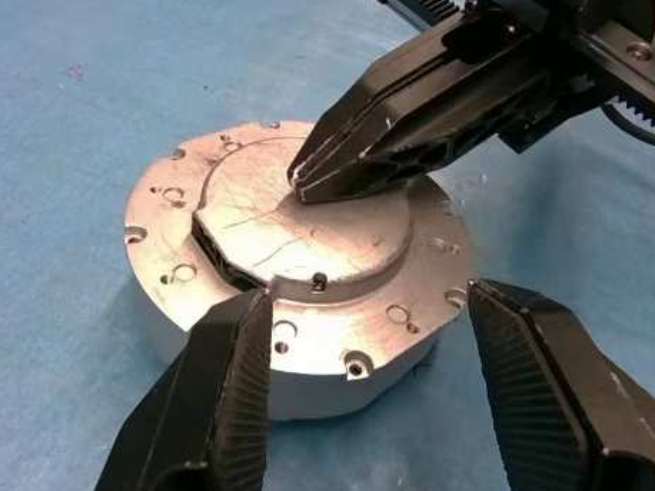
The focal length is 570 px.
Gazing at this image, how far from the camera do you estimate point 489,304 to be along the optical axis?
0.106m

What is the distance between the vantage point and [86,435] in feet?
0.465

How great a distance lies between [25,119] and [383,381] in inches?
6.81

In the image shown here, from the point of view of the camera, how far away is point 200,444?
65 millimetres

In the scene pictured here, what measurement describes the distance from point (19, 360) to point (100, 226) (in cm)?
5.2

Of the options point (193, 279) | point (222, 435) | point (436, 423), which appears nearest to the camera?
point (222, 435)

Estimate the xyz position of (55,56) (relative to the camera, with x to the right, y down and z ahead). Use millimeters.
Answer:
(-120, -83, 244)

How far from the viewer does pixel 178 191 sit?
0.491ft

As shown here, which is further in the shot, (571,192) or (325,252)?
(571,192)

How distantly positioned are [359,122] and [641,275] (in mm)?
147

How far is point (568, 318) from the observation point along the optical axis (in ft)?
0.275

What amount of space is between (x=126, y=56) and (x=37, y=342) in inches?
5.94

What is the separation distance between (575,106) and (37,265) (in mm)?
167

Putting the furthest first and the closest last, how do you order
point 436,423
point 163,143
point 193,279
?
1. point 163,143
2. point 436,423
3. point 193,279

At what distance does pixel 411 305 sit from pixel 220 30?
0.211 metres

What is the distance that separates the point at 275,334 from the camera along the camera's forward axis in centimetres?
12.5

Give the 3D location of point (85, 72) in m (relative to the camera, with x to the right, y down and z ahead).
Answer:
(-0.105, -0.075, 0.241)

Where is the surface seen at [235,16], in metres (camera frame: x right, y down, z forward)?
(-0.049, -0.123, 0.300)

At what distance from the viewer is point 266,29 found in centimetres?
29.8

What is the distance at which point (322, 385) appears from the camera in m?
0.125

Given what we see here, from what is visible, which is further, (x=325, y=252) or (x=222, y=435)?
(x=325, y=252)

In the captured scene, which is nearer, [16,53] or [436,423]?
[436,423]

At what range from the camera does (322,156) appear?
0.455 feet
